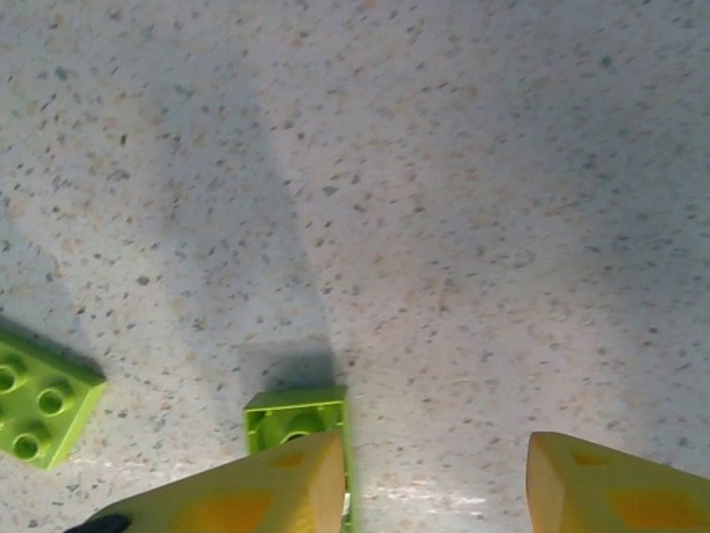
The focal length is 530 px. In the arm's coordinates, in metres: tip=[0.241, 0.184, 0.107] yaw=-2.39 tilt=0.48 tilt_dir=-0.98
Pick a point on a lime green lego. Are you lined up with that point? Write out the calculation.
Lime green lego: pixel (45, 394)
Spot straight below the gripper: (411, 366)
Gap right in the image ≈ -0.119 m
Gap up in the image ≈ -0.005 m
Image right, in the arm's axes = (cos(yaw), sin(yaw)) = (cos(-2.39), sin(-2.39)) = (-0.731, -0.683)
Image up, in the arm's axes = (-sin(yaw), cos(yaw)) = (0.683, -0.731)
Move = gap right × image right + gap up × image up = -0.119 × (-0.731, -0.683) + (-0.005) × (0.683, -0.731) = (0.084, 0.085) m
Target = tip + move = (0.241, 0.184) + (0.084, 0.085) = (0.325, 0.269) m
Length of the move = √(0.084² + 0.085²) = 0.120 m
Lined up (within 0.02 m)? 0.120 ≥ 0.02, so no
